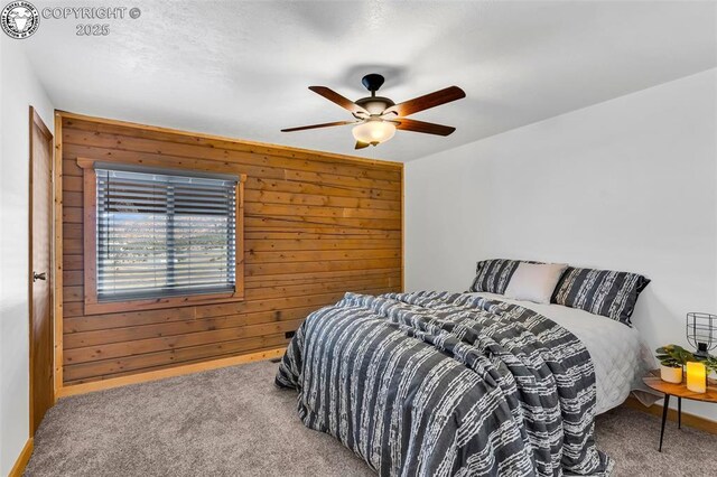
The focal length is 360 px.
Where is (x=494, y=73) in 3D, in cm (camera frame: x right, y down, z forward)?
(93, -113, 248)

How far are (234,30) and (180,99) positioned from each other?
1.18m

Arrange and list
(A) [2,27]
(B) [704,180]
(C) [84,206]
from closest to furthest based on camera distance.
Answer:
(A) [2,27] < (B) [704,180] < (C) [84,206]

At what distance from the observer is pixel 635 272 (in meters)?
2.86

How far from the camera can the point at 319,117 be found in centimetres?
328

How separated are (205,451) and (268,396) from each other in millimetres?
786

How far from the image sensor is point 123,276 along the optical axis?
3.37 meters

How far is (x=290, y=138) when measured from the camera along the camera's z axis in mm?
3969

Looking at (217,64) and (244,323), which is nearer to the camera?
(217,64)

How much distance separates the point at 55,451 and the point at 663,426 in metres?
3.76

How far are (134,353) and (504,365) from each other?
10.9 feet

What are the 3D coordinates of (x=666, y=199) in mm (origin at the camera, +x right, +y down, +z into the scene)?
(2307, -290, 2719)

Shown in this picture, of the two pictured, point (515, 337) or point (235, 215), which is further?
point (235, 215)

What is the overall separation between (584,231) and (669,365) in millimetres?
1231

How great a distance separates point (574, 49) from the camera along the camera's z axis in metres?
2.19

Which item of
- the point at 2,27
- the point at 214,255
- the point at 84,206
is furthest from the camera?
the point at 214,255

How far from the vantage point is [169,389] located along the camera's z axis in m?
3.21

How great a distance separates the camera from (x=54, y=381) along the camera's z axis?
303 cm

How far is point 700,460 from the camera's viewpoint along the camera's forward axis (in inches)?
84.4

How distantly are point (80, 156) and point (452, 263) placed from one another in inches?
157

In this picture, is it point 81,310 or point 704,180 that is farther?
point 81,310

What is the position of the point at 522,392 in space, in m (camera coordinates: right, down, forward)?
(0.81, 0.76, 1.80)

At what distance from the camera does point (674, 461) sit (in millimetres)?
2129
